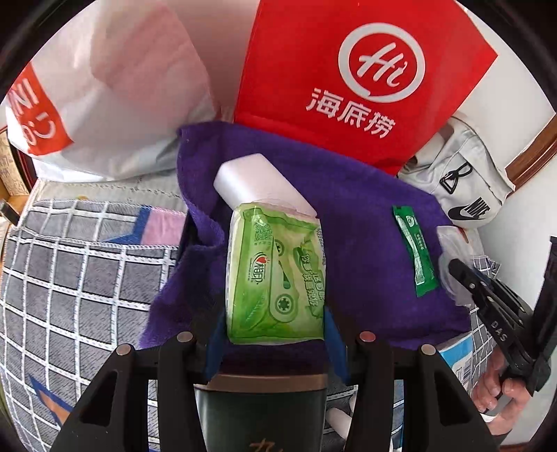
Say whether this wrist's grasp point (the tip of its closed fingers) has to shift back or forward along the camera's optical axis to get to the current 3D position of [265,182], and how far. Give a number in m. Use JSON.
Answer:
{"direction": "forward", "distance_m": 0.039}

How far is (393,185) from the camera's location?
24.3 cm

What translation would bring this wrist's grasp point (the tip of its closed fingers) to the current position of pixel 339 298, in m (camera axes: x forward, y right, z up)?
(0.056, 0.060, -0.018)

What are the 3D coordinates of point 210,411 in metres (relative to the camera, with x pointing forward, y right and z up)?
(0.081, -0.033, -0.087)

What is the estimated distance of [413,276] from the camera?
227 millimetres

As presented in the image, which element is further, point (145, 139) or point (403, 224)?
point (403, 224)

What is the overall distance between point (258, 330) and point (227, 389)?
0.040 m

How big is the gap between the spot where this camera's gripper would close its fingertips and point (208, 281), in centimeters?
4.9

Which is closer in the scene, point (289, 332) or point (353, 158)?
point (289, 332)

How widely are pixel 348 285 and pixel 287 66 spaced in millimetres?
208

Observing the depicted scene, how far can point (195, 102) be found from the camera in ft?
0.502

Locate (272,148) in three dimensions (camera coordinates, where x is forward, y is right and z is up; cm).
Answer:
(20.4, -0.2, 9.5)

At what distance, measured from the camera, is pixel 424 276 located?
8.92 inches

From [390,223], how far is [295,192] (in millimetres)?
147

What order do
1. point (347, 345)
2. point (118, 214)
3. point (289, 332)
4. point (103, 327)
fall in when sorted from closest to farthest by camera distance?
1. point (347, 345)
2. point (289, 332)
3. point (103, 327)
4. point (118, 214)

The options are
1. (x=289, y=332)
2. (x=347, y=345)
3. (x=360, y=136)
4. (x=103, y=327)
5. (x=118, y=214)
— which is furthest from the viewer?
(x=360, y=136)

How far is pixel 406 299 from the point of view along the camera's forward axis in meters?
0.211

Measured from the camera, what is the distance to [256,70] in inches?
5.57

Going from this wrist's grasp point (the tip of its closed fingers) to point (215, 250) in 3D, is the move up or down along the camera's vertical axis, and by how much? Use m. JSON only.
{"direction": "up", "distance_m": 0.028}

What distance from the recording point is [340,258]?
0.205 meters

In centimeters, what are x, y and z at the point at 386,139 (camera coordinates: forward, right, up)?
(19.8, 12.5, 11.6)

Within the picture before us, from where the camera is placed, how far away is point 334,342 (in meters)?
0.081

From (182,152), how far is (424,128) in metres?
0.251

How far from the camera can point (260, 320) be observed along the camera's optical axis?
90 millimetres

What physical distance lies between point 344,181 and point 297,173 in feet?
0.192

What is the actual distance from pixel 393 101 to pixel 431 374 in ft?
0.717

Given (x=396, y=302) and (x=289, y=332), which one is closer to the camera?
(x=289, y=332)
